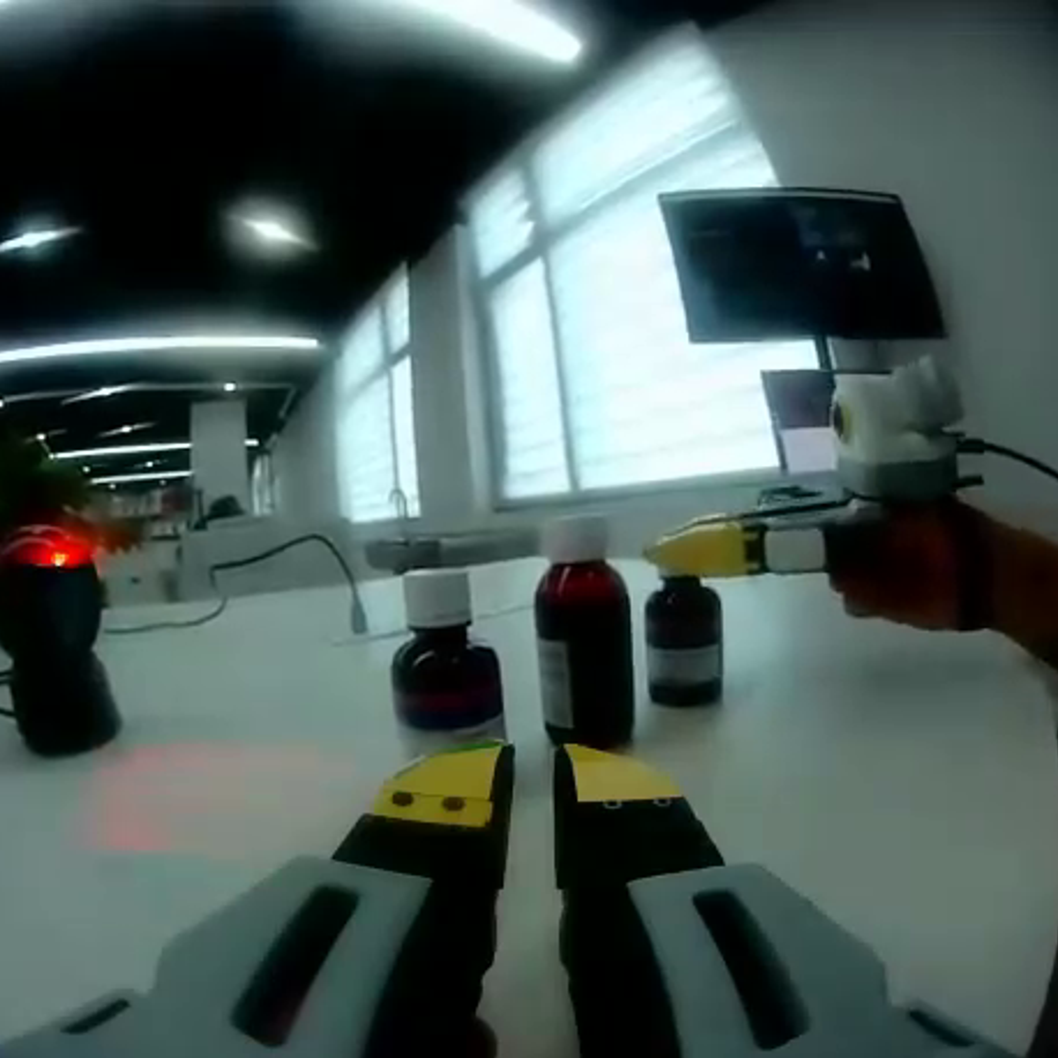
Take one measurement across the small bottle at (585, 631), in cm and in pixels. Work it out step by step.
Real span ≈ 4.3 cm
Edge pixels: (539, 635), (628, 629)
Span in the image = √((628 − 539)² + (635 − 629)²) = 89 px
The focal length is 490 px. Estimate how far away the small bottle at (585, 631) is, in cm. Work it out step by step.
Depth = focal length × real span / span in the image = 490 × 4.3 / 89 = 23.7 cm
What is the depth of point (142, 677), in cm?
38.4
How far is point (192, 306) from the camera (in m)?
2.594
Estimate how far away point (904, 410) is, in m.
0.185
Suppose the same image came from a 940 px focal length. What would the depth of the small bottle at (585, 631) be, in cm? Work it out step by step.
Depth = focal length × real span / span in the image = 940 × 4.3 / 89 = 45.4 cm
